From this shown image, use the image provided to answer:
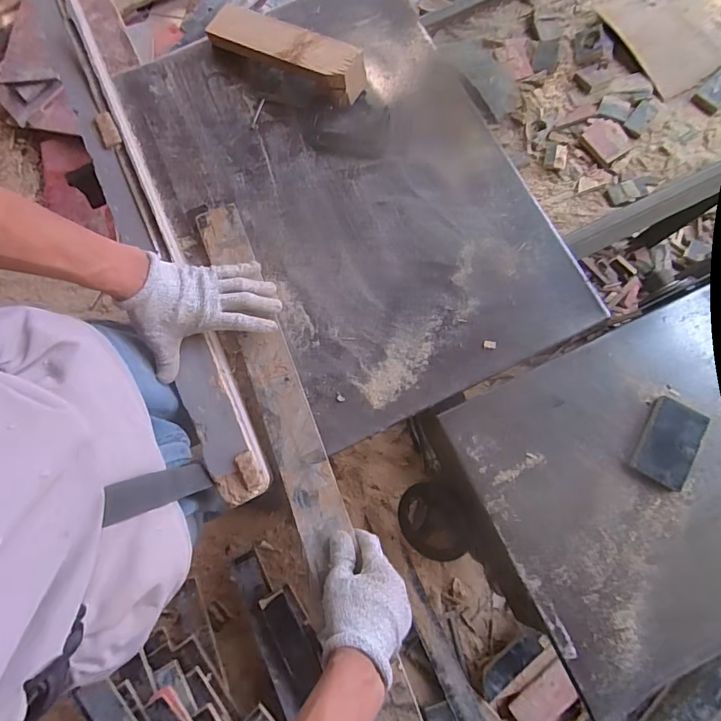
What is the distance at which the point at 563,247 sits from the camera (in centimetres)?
63.2

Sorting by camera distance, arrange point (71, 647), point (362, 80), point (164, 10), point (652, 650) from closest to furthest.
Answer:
point (71, 647) < point (652, 650) < point (362, 80) < point (164, 10)

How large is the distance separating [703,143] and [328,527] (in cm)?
84.4

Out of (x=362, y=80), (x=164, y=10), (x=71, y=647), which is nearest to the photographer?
(x=71, y=647)

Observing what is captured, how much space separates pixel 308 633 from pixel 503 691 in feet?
1.637

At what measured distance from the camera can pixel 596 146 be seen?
73.0cm

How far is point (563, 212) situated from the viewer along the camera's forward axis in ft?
2.318

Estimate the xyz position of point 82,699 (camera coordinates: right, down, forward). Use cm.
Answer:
(-66.9, 81.0, 111.7)

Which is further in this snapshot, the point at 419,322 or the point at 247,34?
the point at 247,34

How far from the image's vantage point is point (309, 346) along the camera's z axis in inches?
25.10

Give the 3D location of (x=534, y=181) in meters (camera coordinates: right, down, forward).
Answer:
(0.288, -0.298, 0.727)

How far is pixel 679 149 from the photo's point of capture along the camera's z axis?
0.730 m

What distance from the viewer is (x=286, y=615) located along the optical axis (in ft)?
3.886

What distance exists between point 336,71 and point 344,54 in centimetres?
3.5

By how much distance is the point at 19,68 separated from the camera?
5.134 feet

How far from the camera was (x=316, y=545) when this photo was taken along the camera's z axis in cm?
54.1

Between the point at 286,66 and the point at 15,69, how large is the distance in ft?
5.188

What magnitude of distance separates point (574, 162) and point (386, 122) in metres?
0.320

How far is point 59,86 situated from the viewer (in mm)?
1506

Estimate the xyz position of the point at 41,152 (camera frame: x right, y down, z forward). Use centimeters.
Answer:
(-119.6, -78.0, 160.3)

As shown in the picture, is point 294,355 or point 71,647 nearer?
point 71,647

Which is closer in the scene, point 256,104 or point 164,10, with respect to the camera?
point 256,104

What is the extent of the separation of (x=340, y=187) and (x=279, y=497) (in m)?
0.901
